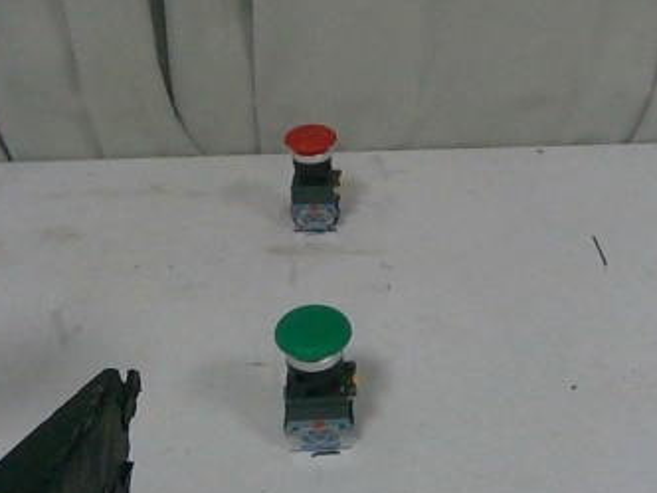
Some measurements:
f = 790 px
Is the point at [458, 266] nearer to the camera than the point at [545, 86], or the other way round? point at [458, 266]
Estimate, in the real 3D scene, the distance from the point at [654, 357] to the point at [545, 86]. (in inches) Number only. 11
From this vantage point, how far off is the point at [654, 357]? (in inches) Number only. 19
Tell me the distance between the camera and the point at [471, 90]. (in inches) Number only. 26
Could you figure out which of the point at [297, 357] and the point at [103, 50] is farther away? point at [103, 50]
